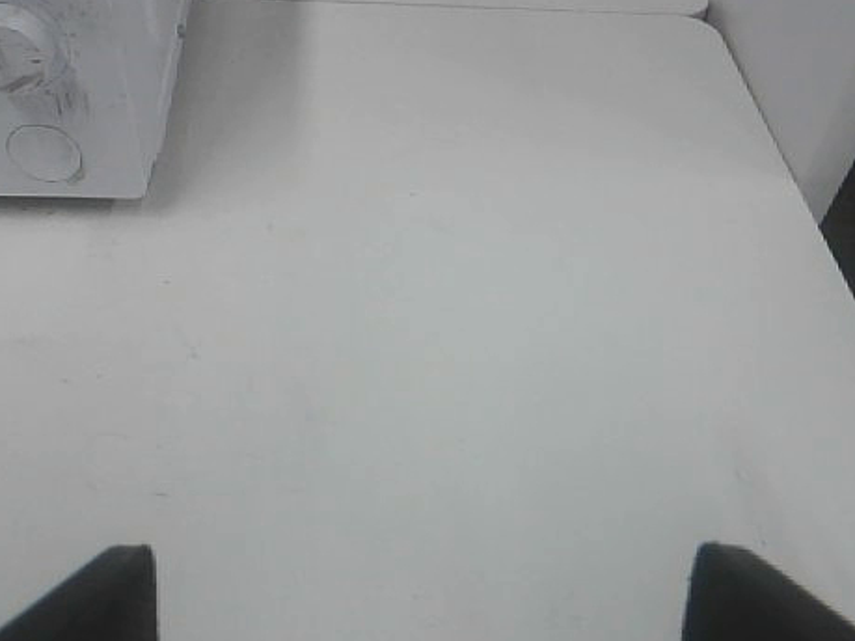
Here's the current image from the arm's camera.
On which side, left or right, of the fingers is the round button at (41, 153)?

Left.

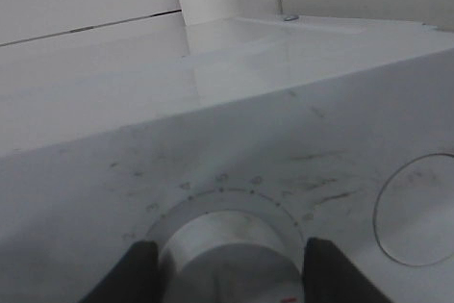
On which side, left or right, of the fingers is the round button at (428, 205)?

Right.

